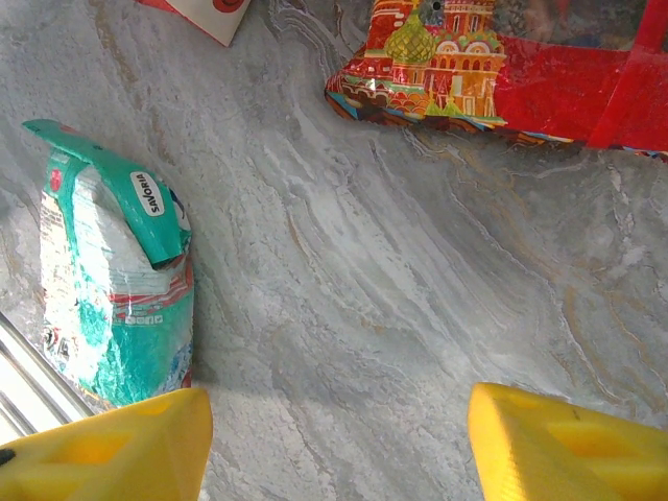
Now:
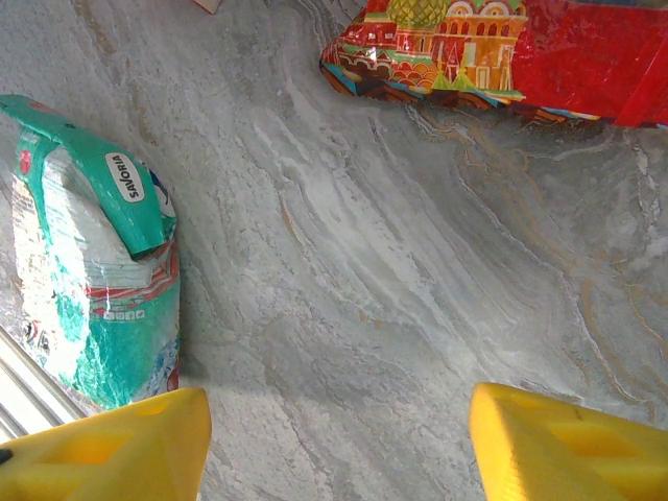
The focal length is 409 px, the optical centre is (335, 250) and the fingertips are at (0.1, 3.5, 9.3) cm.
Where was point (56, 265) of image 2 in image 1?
[81, 274]
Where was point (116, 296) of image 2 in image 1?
[137, 302]
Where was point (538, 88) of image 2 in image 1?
[517, 114]
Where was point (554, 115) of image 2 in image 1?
[534, 138]
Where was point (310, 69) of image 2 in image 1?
[316, 96]
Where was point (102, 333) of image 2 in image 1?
[124, 337]
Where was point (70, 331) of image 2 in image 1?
[92, 336]
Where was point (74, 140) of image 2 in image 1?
[102, 160]
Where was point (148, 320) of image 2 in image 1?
[166, 325]
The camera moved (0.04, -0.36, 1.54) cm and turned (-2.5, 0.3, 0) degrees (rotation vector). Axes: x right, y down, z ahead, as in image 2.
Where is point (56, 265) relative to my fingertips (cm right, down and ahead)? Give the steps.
Match in image 1: (81, 274)
Lens distortion: small
Without the rotation = (81, 274) rotated by (2.5, -0.3, 0) degrees = (78, 256)
Parallax in x = 78 − 56 = 22 px
Pixels from centre = 78 − 335 = -257 px
Depth = (focal length × move right − pixels from centre × move ahead) ÷ parallax = (409 × 0.04 − (-257) × 1.54) ÷ 22 = (16.36 − (-395.78)) ÷ 22 = 412.14 ÷ 22 = 18.7 cm
Right of the camera = (x − centre x) × depth ÷ focal length = (56 − 335) × 18.7 ÷ 409 = -12.8 cm
Down from the camera = (y − centre y) × depth ÷ focal length = (265 − 250) × 18.7 ÷ 409 = 0.7 cm
From the fingertips = (right, down, depth) − fingertips = (-12.8, 0.7, 18.7) − (0.1, 3.5, 9.3) = (-12.9, -2.8, 9.4) cm
If I closed now, would that point be between the fingertips? no
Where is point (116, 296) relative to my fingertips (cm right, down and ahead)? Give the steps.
Match in image 1: (137, 302)
Lens distortion: small
Without the rotation = (137, 302) rotated by (2.5, -0.3, 0) degrees = (135, 284)
Parallax in x = 135 − 116 = 19 px
Pixels from centre = 135 − 335 = -200 px
Depth = (focal length × move right − pixels from centre × move ahead) ÷ parallax = (409 × 0.04 − (-200) × 1.54) ÷ 19 = (16.36 − (-308)) ÷ 19 = 324.36 ÷ 19 = 17.1 cm
Right of the camera = (x − centre x) × depth ÷ focal length = (116 − 335) × 17.1 ÷ 409 = -9.2 cm
Down from the camera = (y − centre y) × depth ÷ focal length = (296 − 250) × 17.1 ÷ 409 = 1.9 cm
From the fingertips = (right, down, depth) − fingertips = (-9.2, 1.9, 17.1) − (0.1, 3.5, 9.3) = (-9.3, -1.6, 7.8) cm
If I closed now, would that point be between the fingertips? no
